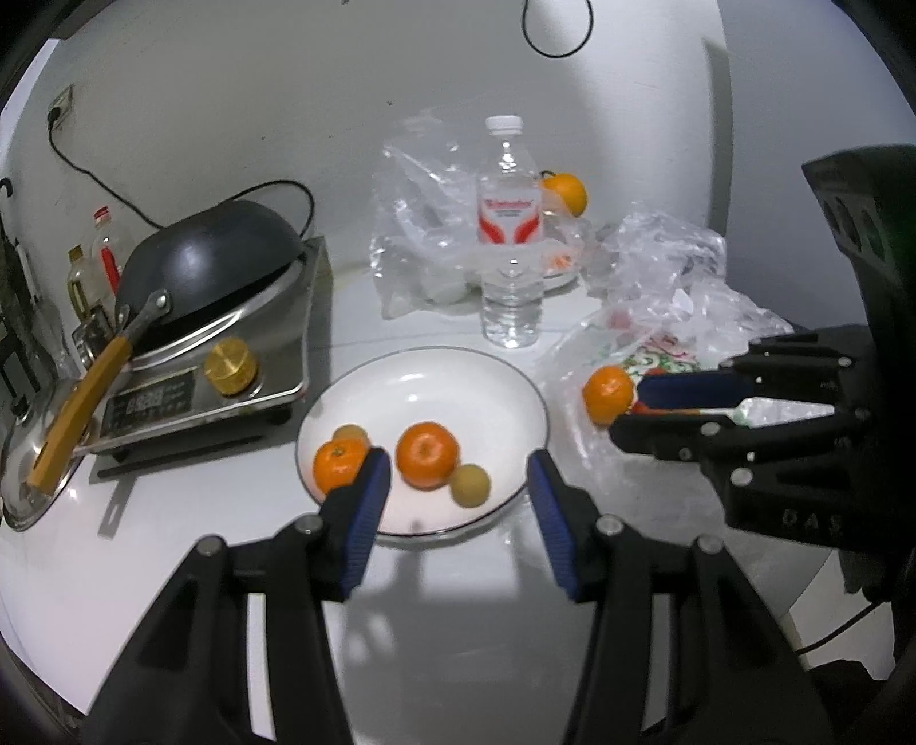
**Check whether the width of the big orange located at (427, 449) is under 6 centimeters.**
Yes.

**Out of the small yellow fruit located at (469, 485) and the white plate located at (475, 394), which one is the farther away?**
The white plate.

